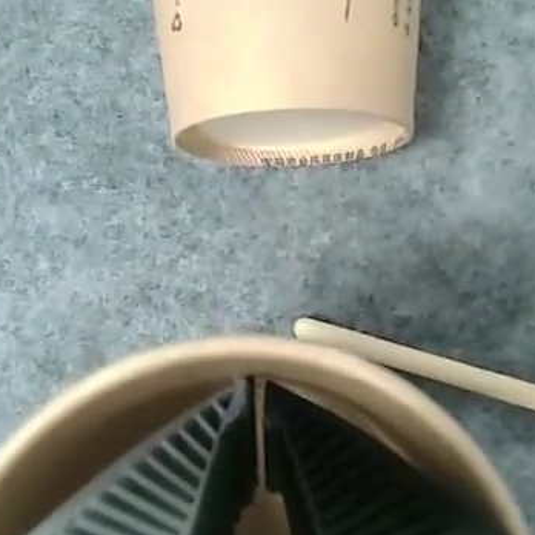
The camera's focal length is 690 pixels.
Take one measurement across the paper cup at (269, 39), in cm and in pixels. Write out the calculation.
True span ≈ 4.9 cm
Edge pixels: (159, 39), (417, 39)
Span in pixels = 417 - 159 = 258 px
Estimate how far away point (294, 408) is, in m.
0.114
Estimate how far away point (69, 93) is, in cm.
17.6
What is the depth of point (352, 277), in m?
0.160
